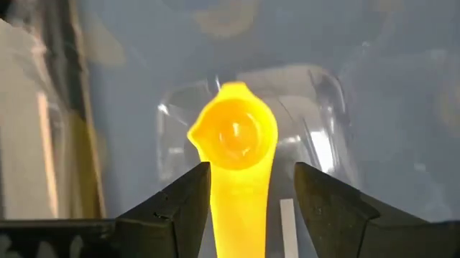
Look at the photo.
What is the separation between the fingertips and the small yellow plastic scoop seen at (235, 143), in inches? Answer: 2.4
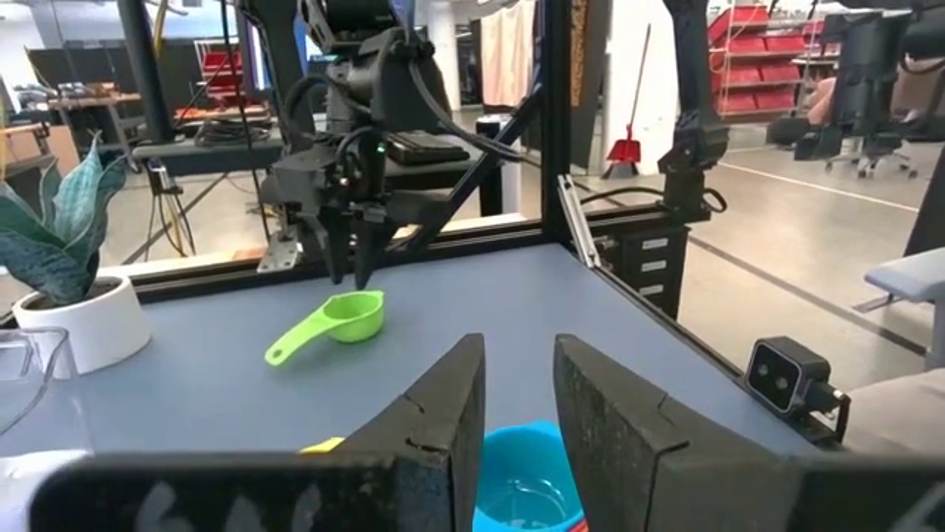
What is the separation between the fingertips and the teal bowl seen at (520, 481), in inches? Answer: 7.8
